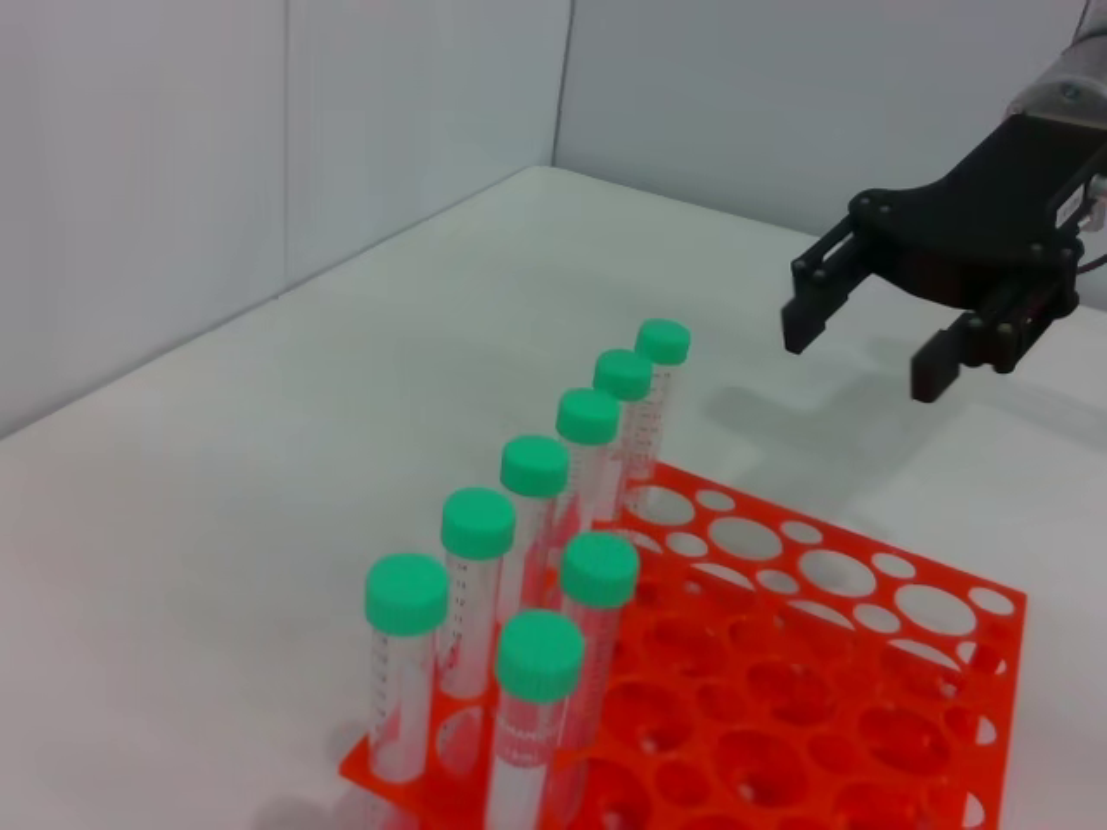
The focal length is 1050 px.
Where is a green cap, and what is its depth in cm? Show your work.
Position in the image: (540, 656)
Opposite edges: (531, 702), (548, 611)
Size in pixels = √((548 - 531)² + (702 - 611)²) = 93 px
Physical size ≈ 2.2 cm
Depth = focal length × physical size / size in pixels = 1050 × 2.2 / 93 = 24.8 cm
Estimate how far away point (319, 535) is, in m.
0.460
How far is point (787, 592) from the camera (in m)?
0.398
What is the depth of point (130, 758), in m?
0.348
